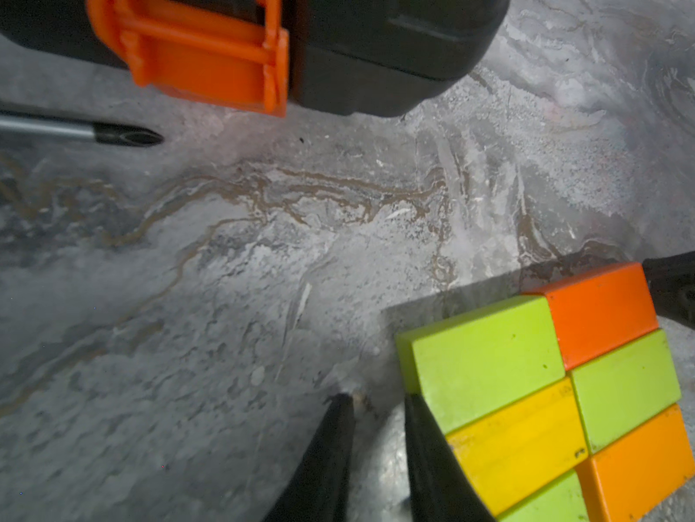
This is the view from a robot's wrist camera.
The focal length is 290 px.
**In its own camera frame, must the tool tip rise or drop to point straight at the yellow block? Reply in plain English.**
Go down.

**Relative to the hand, does the lime green brick located at (627, 383) fall on the left or right? Reply in plain English.**
Right, judging by the image.

**please estimate depth for the yellow block
(in mm) Roughly is fine. Reply in plain English.**
Estimated at 97 mm.

**In the direction the gripper is pointing, how far off is the lime green brick located at (627, 383) (mm)? Roughly is fine. Reply in plain English.**
Around 17 mm to go.

**what's the side-to-side gap from the fingers to the yellow block
(in mm) Roughly is fine. Reply in plain English.**
About 48 mm right, I think.

